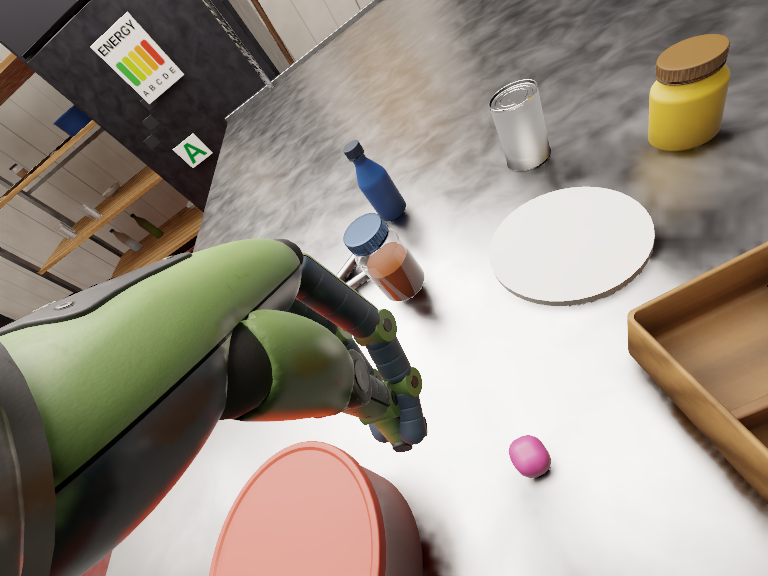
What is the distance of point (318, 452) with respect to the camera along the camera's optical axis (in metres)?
0.285

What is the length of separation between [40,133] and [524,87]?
360.9 centimetres

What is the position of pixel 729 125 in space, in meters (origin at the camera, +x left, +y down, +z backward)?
(-0.358, -0.168, -0.359)

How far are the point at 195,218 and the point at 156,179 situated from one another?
492 millimetres

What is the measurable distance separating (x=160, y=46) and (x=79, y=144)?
1.856 meters

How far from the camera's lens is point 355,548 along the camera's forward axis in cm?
22.9

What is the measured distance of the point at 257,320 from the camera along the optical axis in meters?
0.081

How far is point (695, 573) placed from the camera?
20.6 cm

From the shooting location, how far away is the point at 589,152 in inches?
17.04

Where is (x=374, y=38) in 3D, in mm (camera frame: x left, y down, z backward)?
(34, -884, -1229)

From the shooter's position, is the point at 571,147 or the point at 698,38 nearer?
the point at 698,38

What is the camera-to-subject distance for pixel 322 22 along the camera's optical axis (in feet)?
8.346

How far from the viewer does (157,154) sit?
1757mm

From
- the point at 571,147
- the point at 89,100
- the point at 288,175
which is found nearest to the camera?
the point at 571,147

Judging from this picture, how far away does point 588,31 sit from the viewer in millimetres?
585

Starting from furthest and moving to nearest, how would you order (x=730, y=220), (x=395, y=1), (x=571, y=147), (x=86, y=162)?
1. (x=86, y=162)
2. (x=395, y=1)
3. (x=571, y=147)
4. (x=730, y=220)

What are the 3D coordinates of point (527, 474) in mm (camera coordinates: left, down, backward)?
(-107, 139, -258)

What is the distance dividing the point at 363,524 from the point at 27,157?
384.1 centimetres

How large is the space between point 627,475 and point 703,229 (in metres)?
0.230

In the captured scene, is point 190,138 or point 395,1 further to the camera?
point 190,138

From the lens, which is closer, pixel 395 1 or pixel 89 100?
pixel 395 1

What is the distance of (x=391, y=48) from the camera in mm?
1067

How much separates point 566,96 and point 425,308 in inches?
15.47
